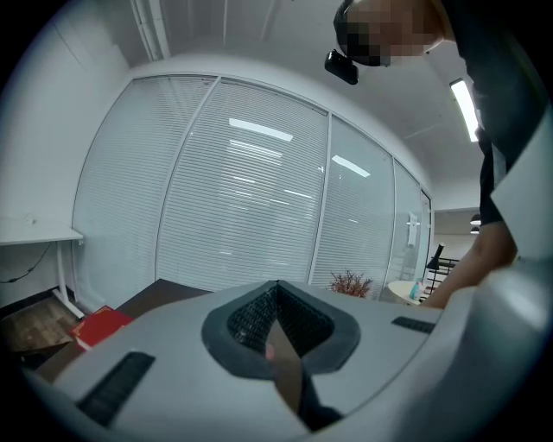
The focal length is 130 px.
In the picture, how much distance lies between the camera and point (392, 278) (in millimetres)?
1302

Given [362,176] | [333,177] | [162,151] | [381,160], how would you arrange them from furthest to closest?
[381,160] > [362,176] > [333,177] > [162,151]

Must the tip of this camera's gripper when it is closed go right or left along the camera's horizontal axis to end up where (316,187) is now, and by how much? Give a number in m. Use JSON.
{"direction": "right", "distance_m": 0.297}

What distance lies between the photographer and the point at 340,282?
603mm

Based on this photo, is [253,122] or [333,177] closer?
[253,122]

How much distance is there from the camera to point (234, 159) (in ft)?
2.629

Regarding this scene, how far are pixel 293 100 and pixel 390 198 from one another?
1.500 metres

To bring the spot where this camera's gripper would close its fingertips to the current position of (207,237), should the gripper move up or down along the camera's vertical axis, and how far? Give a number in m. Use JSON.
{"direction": "down", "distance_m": 0.067}

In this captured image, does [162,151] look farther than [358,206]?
No

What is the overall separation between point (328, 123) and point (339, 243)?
3.592 ft

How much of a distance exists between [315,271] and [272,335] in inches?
24.24

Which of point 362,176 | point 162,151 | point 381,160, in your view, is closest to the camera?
point 162,151

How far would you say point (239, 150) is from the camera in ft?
2.658

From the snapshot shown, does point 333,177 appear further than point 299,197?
Yes

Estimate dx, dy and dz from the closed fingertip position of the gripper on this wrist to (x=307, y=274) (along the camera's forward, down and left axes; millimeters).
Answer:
(820, 375, -220)

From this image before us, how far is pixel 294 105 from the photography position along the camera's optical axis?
3.078 feet

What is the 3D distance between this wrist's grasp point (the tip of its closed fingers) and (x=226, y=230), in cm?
74.7

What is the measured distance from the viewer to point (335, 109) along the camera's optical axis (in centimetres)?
107.5

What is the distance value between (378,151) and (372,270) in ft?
4.586

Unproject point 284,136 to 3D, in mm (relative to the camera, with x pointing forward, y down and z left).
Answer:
(902, -628, -59)

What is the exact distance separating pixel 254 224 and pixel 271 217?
0.405ft

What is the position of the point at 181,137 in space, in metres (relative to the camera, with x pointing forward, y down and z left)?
(0.690, -0.556, 0.651)

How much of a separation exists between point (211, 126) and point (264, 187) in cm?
59.9

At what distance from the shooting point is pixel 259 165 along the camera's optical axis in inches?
33.33

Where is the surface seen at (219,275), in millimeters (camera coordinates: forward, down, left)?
(759, 369, 372)

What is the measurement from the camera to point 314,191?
960 millimetres

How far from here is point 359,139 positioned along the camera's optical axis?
114.4 cm
